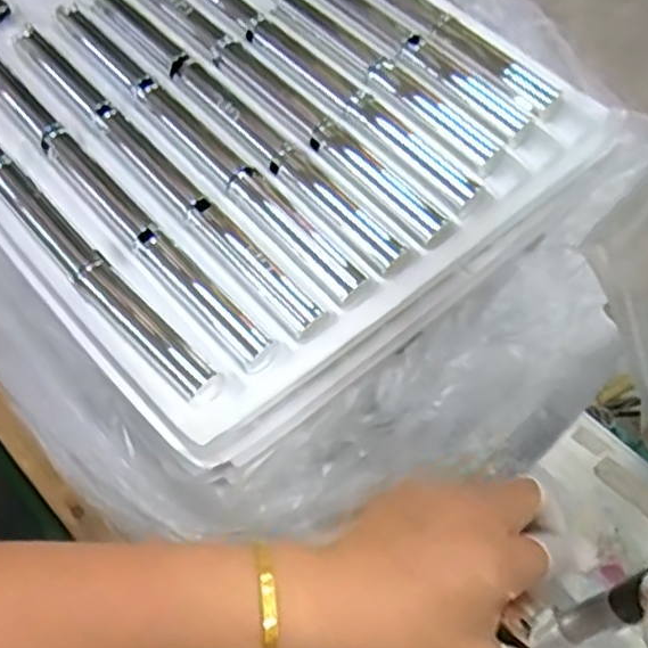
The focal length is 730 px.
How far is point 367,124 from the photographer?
1.406 feet

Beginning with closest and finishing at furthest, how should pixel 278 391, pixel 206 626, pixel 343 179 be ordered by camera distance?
pixel 206 626
pixel 278 391
pixel 343 179

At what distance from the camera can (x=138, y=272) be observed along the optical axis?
1.229 ft

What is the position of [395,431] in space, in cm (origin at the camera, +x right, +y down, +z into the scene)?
(3.7, 5.7, 39.6)

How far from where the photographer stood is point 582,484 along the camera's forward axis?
0.410 metres

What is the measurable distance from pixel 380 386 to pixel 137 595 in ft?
0.540

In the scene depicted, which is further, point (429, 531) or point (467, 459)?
point (467, 459)

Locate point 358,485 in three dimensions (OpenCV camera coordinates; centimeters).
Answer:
(1.8, 8.8, 40.1)

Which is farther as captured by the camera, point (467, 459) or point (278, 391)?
point (467, 459)

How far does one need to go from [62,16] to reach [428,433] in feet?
1.130

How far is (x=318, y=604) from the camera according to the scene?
1.035 feet

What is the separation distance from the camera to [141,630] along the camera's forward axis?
30.3cm

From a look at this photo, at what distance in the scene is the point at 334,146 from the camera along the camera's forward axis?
417 mm

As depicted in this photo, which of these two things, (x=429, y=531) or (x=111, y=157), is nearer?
(x=429, y=531)

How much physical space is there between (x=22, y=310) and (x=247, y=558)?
0.228m

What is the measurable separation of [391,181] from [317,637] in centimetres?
25.5

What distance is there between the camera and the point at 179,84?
42.9 centimetres

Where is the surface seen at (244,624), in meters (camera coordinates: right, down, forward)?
(-0.034, 0.128, 0.312)

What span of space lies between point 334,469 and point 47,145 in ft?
0.793

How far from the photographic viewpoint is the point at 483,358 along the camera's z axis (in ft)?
1.293

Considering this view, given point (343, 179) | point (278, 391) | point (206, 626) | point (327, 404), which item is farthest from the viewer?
point (343, 179)

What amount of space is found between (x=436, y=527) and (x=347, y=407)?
90mm

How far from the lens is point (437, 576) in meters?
0.316
